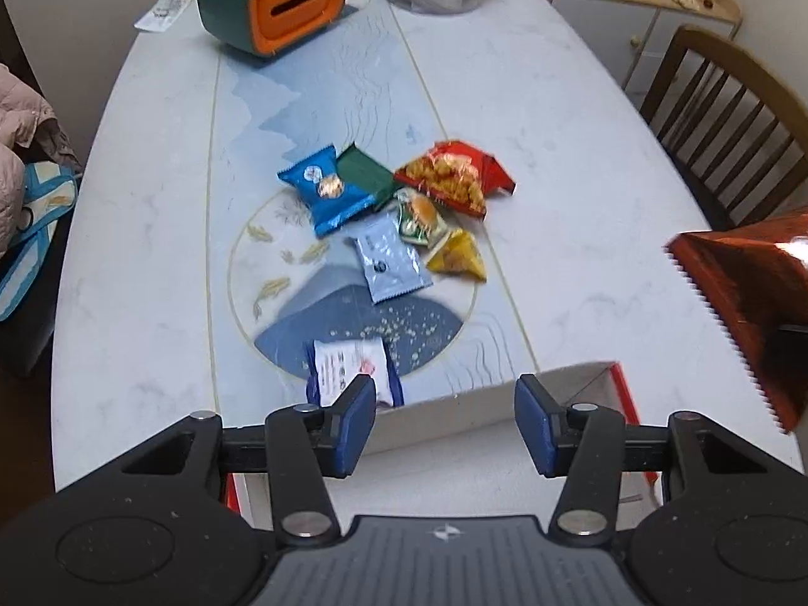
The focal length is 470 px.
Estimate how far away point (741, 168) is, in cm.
94.9
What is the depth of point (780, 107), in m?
0.79
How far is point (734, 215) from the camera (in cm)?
102.3
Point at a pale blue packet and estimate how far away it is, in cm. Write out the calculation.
Position in the image: (392, 266)
Edge pixels: (374, 215), (404, 294)
Apparent span = √((404 - 374)² + (294 - 215)²) = 85 px
True span ≈ 8.3 cm
Distance from the camera = focal length · true span / apparent span = 470 · 8.3 / 85 = 45.9 cm
